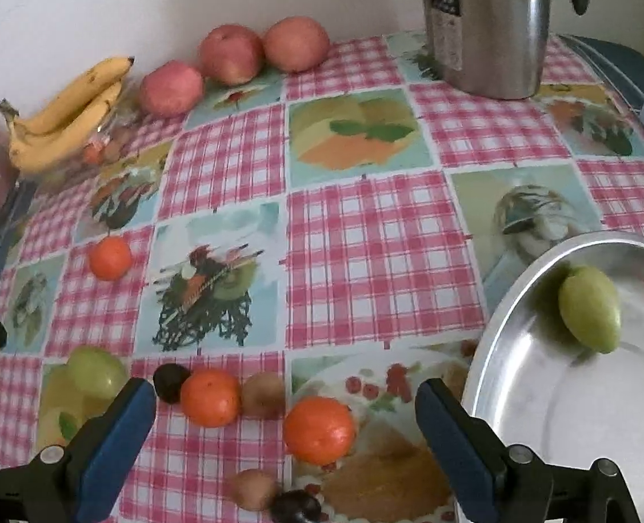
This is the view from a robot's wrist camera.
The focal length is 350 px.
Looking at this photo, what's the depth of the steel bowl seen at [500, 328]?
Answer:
~15cm
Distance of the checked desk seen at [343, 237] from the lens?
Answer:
~23cm
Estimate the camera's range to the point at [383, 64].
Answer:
~33cm
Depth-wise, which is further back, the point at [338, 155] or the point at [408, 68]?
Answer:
the point at [408, 68]
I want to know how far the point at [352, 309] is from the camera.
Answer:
~21cm
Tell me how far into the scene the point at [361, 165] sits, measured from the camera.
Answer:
~26cm
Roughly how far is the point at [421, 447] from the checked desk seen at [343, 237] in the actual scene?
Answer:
~14cm
